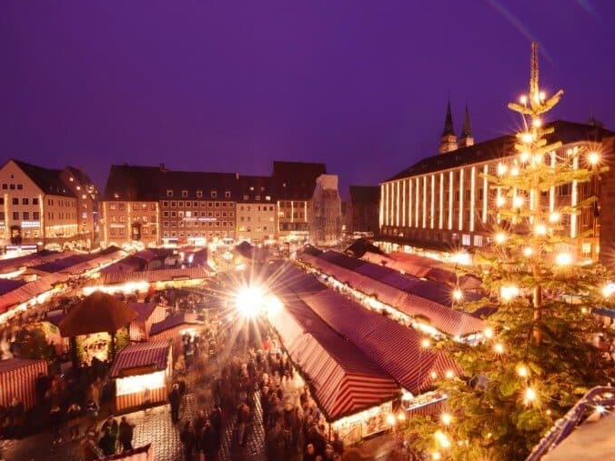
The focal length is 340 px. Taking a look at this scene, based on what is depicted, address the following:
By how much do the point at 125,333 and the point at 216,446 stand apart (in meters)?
7.89

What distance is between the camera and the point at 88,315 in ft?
46.0

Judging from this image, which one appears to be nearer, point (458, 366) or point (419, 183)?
point (458, 366)

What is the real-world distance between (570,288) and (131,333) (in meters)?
16.1

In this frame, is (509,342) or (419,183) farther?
(419,183)

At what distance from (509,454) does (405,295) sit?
12152 millimetres

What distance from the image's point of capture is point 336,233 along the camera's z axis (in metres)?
60.2

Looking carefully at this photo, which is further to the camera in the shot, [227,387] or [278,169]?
[278,169]

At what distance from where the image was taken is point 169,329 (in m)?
15.1

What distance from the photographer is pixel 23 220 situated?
52.4 metres

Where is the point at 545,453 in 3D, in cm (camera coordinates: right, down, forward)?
(177, 165, 245)

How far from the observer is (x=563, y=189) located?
1061 inches

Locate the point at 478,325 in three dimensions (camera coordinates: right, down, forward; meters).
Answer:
(6.29, 3.51, 12.24)

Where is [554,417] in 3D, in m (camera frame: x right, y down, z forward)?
(3.25, 2.46, 4.33)

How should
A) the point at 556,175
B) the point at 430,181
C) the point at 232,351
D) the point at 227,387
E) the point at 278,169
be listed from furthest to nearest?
the point at 278,169 → the point at 430,181 → the point at 232,351 → the point at 227,387 → the point at 556,175

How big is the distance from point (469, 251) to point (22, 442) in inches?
1330

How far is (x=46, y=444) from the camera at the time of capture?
10.3 metres

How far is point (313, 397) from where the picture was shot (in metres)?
9.40

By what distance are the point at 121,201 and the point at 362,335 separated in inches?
2384

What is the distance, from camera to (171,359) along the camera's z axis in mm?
14105

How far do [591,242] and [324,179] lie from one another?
41336 mm

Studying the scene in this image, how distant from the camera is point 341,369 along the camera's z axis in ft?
30.4

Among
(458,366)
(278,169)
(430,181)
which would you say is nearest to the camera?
(458,366)
